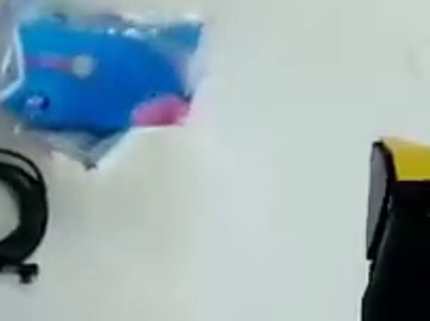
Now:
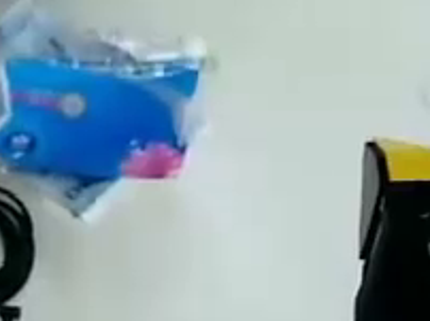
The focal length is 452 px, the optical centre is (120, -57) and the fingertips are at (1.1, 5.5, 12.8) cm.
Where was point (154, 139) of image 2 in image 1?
[162, 90]
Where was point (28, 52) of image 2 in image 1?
[38, 20]
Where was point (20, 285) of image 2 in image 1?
[36, 244]
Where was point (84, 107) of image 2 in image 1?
[94, 66]
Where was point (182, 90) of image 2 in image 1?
[186, 45]
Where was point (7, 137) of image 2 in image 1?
[22, 98]
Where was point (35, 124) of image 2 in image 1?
[47, 85]
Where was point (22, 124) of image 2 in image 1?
[35, 85]
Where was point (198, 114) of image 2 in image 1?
[203, 67]
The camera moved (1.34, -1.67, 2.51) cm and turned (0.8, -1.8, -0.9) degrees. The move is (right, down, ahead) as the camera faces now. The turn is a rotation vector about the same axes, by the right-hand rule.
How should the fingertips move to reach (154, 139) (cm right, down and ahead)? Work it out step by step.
In image 1: (162, 90)
Lens distortion: too large to triangulate
Depth ≈ 23.6 cm
Right of the camera ≈ 1.9 cm
Down from the camera ≈ 11.0 cm
Offset = (right, down, depth) − fingertips = (1.9, 11.0, 23.6) − (1.1, 5.5, 12.8) = (0.8, 5.5, 10.8) cm
Between the fingers? no
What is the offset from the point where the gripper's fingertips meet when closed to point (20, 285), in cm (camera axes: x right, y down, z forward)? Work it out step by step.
In image 1: (36, 244)
Lens distortion: too large to triangulate
Depth ≈ 22.1 cm
Right of the camera ≈ -6.4 cm
Down from the camera ≈ 21.9 cm
Offset = (right, down, depth) − fingertips = (-6.4, 21.9, 22.1) − (1.1, 5.5, 12.8) = (-7.5, 16.4, 9.3) cm
Between the fingers? no
